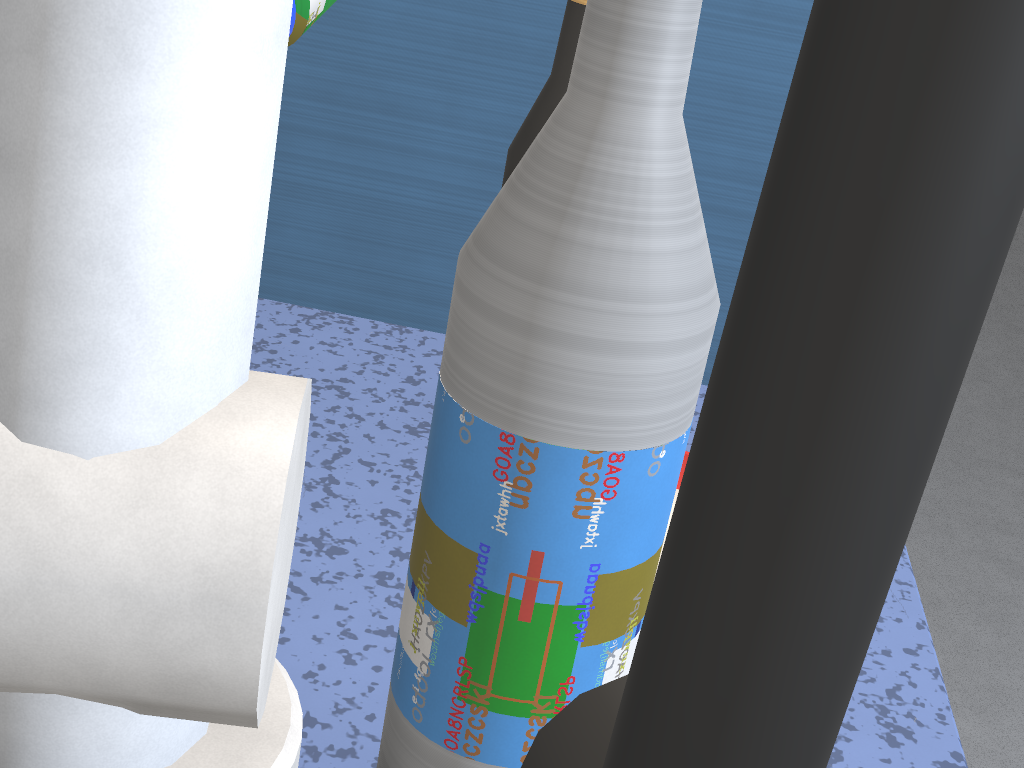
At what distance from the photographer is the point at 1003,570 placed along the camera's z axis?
7.572 feet

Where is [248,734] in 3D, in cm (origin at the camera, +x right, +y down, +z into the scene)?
(-8.0, 10.7, 44.4)

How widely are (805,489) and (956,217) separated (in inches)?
2.28

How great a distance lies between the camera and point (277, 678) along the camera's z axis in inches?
18.54

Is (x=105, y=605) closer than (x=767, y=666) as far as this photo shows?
No

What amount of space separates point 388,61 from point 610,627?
672mm

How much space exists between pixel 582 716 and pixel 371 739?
17.6 centimetres

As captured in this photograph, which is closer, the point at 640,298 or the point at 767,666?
the point at 767,666

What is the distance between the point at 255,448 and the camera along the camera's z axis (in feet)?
1.259

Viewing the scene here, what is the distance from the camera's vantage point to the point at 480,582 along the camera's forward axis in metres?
0.420

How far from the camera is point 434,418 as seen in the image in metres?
0.428

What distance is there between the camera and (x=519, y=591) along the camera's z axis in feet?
1.367

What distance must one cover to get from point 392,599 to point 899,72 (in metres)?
0.385

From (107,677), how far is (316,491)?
27.2 centimetres

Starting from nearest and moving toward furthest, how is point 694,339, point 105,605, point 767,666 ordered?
point 767,666 < point 105,605 < point 694,339

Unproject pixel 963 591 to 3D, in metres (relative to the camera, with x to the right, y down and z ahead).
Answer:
(0.689, 0.317, 2.225)

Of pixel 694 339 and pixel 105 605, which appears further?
pixel 694 339

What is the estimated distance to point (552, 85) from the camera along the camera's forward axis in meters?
0.685

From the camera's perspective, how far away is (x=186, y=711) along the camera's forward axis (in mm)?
401

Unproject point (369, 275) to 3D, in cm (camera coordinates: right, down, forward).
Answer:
(-10.6, -8.1, 108.7)

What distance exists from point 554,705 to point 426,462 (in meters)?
0.082

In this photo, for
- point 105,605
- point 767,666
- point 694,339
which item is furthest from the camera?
point 694,339

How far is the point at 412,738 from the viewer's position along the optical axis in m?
0.454
